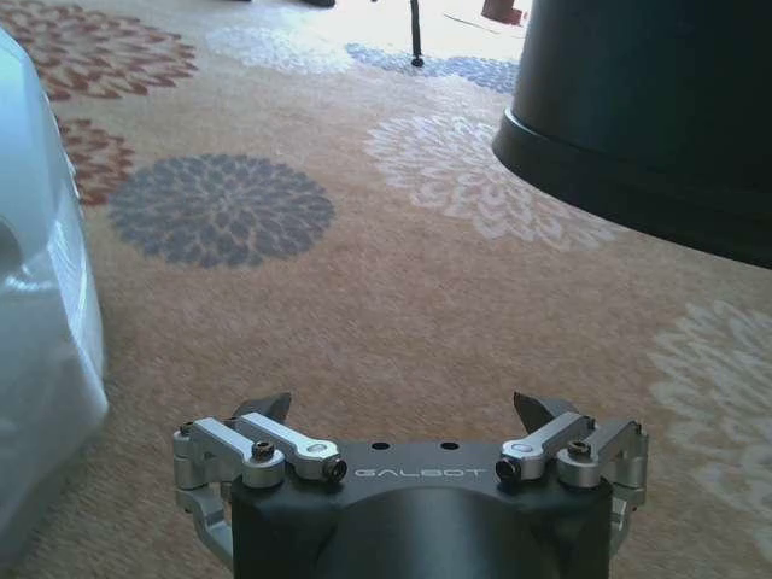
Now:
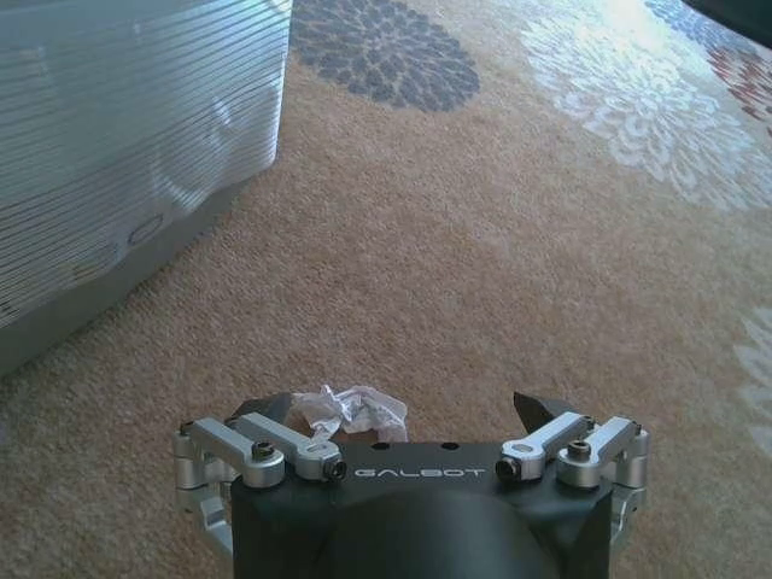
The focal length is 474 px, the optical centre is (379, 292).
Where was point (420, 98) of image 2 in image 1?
[277, 246]
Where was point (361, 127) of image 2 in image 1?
[221, 302]
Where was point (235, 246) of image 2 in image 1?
[98, 507]
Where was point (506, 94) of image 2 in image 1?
[362, 210]
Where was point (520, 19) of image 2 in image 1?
[360, 131]
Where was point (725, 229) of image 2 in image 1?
[603, 266]
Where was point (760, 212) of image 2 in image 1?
[626, 237]
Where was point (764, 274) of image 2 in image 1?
[651, 297]
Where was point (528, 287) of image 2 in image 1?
[434, 413]
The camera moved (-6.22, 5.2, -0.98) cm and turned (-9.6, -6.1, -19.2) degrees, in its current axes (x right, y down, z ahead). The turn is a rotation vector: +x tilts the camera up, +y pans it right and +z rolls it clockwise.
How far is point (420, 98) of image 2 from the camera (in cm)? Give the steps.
Match in image 1: (277, 246)
Lens distortion: small
Corrected for the turn = (277, 246) rotated by (9.6, 6.1, 19.2) degrees = (360, 143)
Parallax in x = 360 − 420 = -60 px
Pixels from centre = 360 − 379 = -19 px
Depth = (focal length × move right − pixels from centre × move ahead) / parallax = (474 × (-6.22) − (-19) × (-0.98)) / (-60) = (-2948.28 − 18.62) / (-60) = -2966.9 / (-60) = 49.4 cm
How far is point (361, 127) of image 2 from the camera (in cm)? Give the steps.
Match in image 1: (221, 302)
Lens distortion: small
Corrected for the turn = (221, 302) rotated by (9.6, 6.1, 19.2) degrees = (291, 180)
Parallax in x = 291 − 361 = -70 px
Pixels from centre = 291 − 379 = -88 px
Depth = (focal length × move right − pixels from centre × move ahead) / parallax = (474 × (-6.22) − (-88) × (-0.98)) / (-70) = (-2948.28 − 86.24) / (-70) = -3034.52 / (-70) = 43.4 cm
